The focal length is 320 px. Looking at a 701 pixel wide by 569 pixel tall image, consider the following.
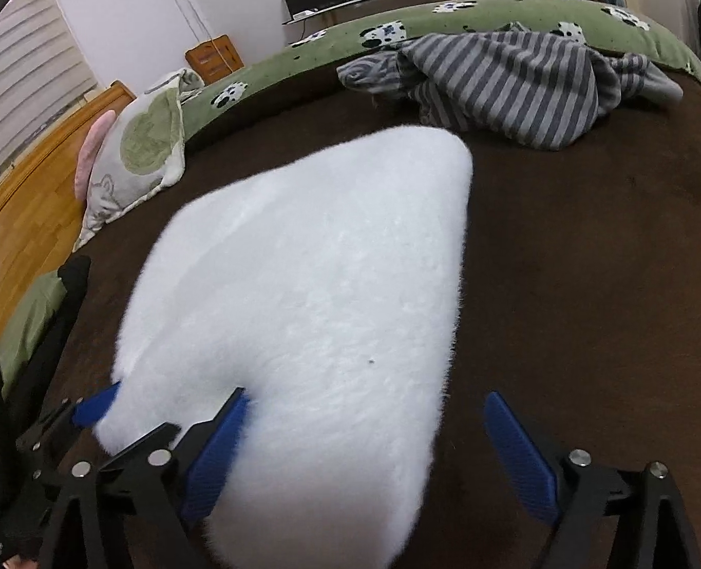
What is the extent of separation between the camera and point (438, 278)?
0.435 ft

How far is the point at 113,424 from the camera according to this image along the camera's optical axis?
131mm

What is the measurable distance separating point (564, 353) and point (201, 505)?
0.177 metres

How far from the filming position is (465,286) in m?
0.191

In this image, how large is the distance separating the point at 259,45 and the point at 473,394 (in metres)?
2.482

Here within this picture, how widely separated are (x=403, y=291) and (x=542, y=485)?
9.0 cm

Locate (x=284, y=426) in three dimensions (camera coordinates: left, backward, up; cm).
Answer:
(2.4, -10.2, -5.0)

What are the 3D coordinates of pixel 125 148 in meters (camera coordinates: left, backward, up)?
(0.647, -0.671, 0.401)

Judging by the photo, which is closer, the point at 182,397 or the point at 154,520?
the point at 154,520

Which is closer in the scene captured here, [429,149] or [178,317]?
[178,317]

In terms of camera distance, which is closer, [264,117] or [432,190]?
[432,190]

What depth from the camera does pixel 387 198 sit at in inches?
6.54

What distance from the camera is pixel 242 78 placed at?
0.642 m

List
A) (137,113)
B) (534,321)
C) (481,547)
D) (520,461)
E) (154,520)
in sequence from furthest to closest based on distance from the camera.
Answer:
(137,113) → (534,321) → (481,547) → (520,461) → (154,520)

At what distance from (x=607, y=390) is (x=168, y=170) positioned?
87.0 centimetres

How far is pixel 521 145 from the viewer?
27.0cm

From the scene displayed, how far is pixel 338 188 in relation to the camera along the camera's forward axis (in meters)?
0.190

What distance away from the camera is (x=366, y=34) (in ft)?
1.648

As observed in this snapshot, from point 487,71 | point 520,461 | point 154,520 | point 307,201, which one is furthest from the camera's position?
point 487,71

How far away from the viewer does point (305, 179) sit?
217 millimetres

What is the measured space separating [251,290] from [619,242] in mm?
244

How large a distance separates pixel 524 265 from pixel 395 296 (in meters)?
0.113

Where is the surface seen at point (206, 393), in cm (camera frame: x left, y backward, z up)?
(6.6, -12.6, -4.8)
